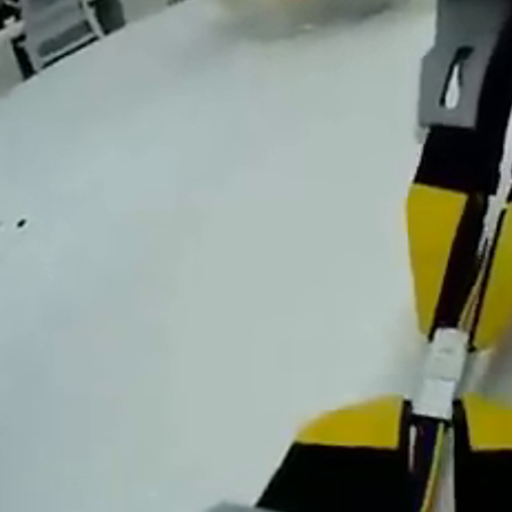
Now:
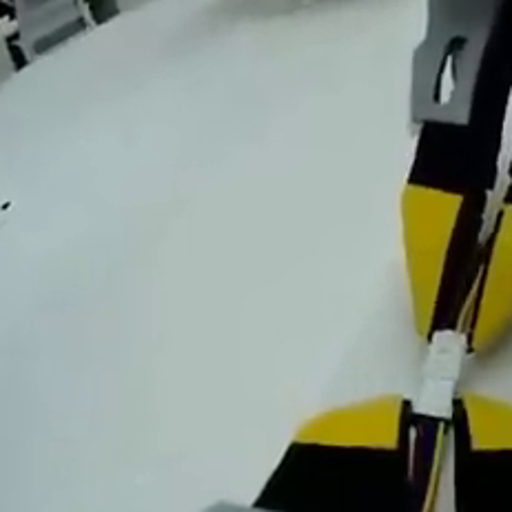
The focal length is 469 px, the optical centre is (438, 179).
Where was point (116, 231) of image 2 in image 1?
[126, 254]
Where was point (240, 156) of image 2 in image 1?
[238, 188]
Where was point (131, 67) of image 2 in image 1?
[137, 87]
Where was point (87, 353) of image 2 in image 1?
[103, 363]
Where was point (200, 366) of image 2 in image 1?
[201, 377]
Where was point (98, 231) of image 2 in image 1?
[110, 253]
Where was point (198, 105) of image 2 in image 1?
[200, 133]
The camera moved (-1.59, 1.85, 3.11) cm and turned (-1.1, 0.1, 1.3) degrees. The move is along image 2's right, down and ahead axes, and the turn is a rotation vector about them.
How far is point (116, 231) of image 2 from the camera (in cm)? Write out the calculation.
Same point in image 1: (126, 254)
Lens distortion: too large to triangulate
Estimated depth ≈ 22.5 cm
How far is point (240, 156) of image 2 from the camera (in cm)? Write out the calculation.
Same point in image 1: (238, 188)
Lens distortion: too large to triangulate
Estimated depth ≈ 28.3 cm
